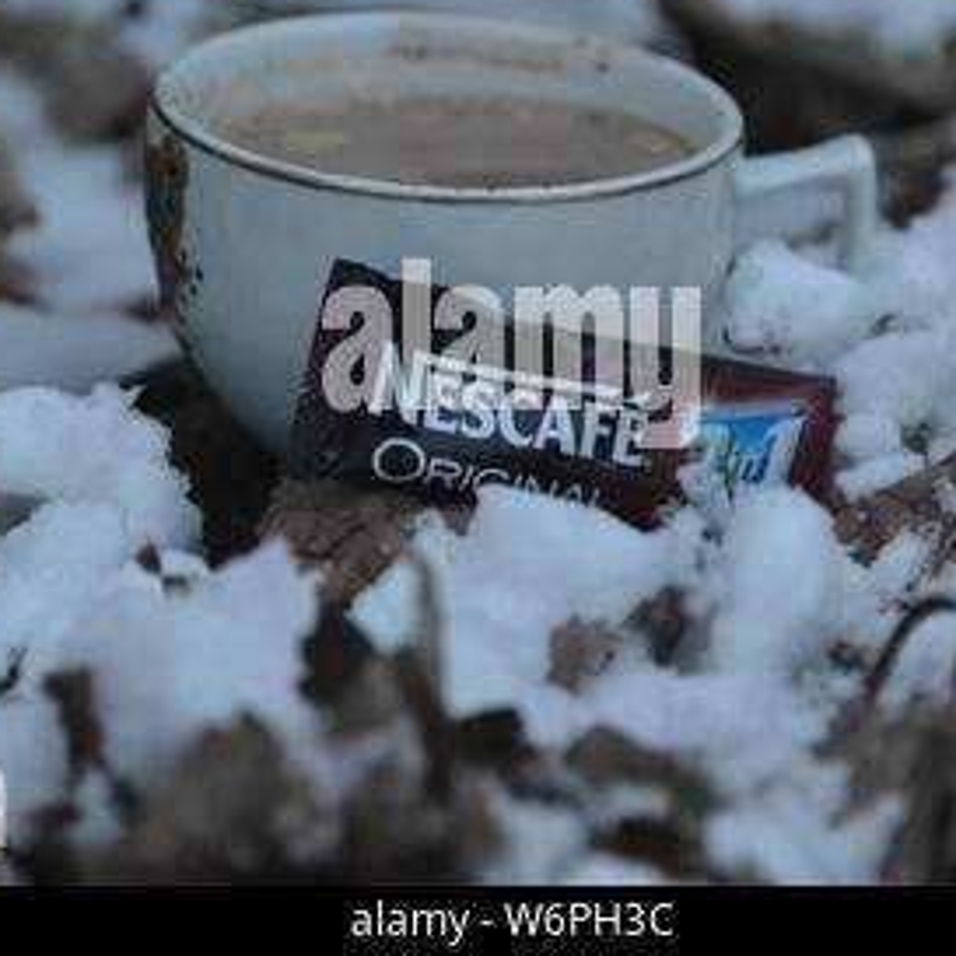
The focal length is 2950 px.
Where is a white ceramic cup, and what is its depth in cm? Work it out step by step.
Location: (470, 232)
Edge pixels: (148, 211), (870, 155)
Size in the image = √((870 − 148)² + (211 − 155)²) = 724 px
True size ≈ 11.3 cm
Distance from the camera = focal length × true size ÷ size in the image = 2950 × 11.3 ÷ 724 = 46.0 cm
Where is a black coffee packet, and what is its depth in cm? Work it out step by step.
Location: (537, 407)
Edge pixels: (306, 372), (831, 442)
Size in the image = √((831 − 306)² + (442 − 372)²) = 530 px
True size ≈ 7.9 cm
Distance from the camera = focal length × true size ÷ size in the image = 2950 × 7.9 ÷ 530 = 44.0 cm
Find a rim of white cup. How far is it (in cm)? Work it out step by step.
Location: (446, 194)
Edge pixels: (152, 96), (740, 131)
Size in the image = √((740 − 152)² + (131 − 96)²) = 589 px
True size ≈ 9.4 cm
Distance from the camera = focal length × true size ÷ size in the image = 2950 × 9.4 ÷ 589 = 47.1 cm
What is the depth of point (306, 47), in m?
0.50
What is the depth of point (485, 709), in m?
0.38
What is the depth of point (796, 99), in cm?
65.8
